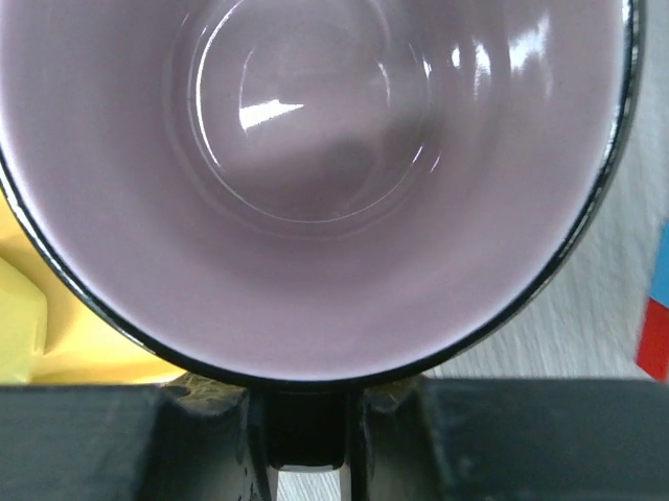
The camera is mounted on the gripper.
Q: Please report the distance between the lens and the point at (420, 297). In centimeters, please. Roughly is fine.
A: Around 9 centimeters.
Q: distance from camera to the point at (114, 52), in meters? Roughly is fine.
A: Somewhere near 0.09 meters.
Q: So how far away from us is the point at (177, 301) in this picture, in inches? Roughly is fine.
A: About 3 inches.
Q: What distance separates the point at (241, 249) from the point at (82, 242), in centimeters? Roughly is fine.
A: About 4 centimeters, straight-line.
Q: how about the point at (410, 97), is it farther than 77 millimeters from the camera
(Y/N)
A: Y
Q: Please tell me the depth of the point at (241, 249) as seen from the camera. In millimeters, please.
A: Approximately 108 millimeters.
